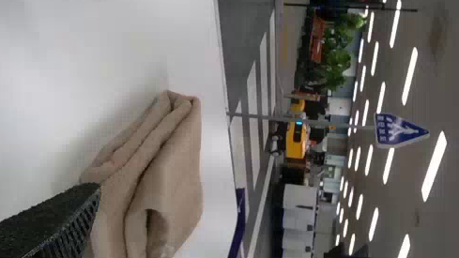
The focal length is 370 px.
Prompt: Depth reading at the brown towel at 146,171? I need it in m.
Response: 0.35

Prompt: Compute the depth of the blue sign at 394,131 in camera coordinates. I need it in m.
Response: 3.45

